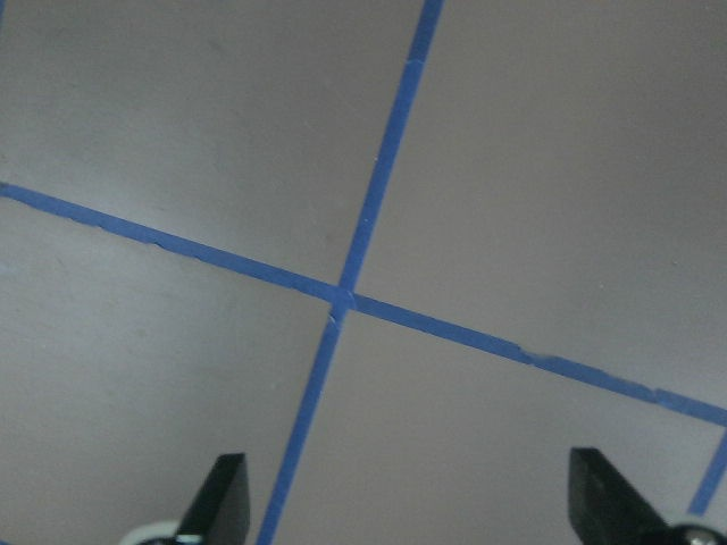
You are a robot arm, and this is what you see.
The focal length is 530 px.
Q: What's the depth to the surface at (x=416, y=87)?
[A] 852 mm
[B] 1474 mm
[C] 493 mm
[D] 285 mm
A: D
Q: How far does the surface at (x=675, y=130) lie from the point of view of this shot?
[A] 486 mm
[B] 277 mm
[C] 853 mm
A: B
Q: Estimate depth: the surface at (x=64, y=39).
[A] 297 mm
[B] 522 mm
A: A
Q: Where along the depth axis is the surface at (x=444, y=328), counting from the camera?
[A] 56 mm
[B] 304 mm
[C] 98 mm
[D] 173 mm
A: B
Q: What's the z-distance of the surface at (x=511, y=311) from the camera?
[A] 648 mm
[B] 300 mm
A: B
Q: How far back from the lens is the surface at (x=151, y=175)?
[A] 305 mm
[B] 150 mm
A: A
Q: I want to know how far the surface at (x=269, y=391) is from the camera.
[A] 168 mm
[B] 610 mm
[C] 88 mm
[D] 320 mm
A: D
